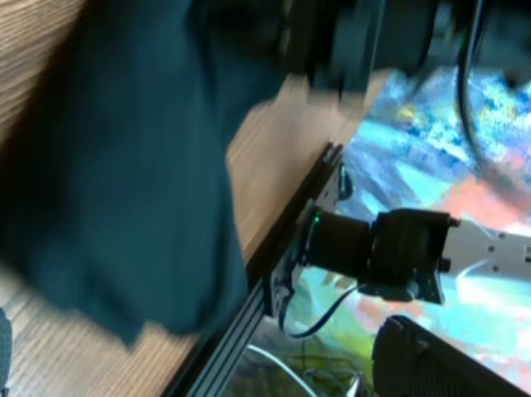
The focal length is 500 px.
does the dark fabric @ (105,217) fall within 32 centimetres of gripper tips yes
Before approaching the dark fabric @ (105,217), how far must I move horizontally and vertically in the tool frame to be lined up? left 4.3 centimetres, down 5.7 centimetres
